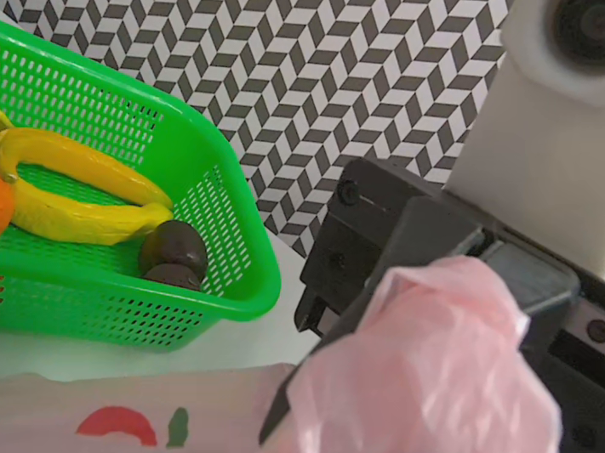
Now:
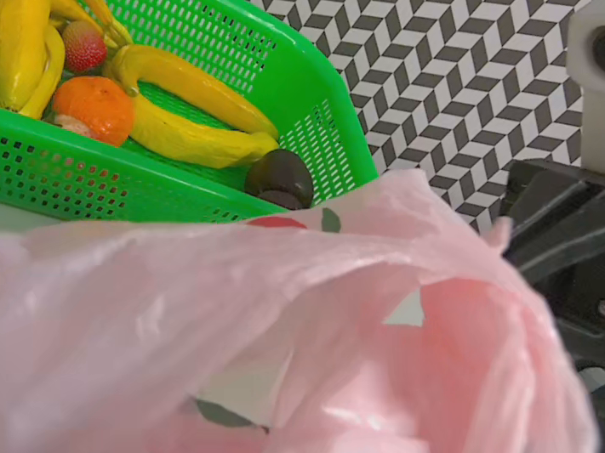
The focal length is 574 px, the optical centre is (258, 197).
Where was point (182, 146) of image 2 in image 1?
[69, 227]
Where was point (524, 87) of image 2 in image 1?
[400, 136]
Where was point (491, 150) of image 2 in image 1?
hidden
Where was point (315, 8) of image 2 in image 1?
[203, 72]
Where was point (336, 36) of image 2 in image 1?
[225, 99]
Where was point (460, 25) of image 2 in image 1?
[338, 83]
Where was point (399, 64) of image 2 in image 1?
[286, 121]
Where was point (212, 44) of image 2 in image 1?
[97, 119]
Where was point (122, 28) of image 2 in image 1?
out of view
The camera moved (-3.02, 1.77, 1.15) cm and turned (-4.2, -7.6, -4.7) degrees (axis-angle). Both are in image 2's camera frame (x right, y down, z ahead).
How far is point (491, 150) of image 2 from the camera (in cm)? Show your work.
Match in image 1: hidden, so can't triangulate
Estimated depth ≈ 70.9 cm
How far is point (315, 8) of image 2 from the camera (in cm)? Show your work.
Match in image 1: (203, 72)
Lens distortion: small, but non-square pixels can throw off triangulation
Estimated depth ≈ 72.2 cm
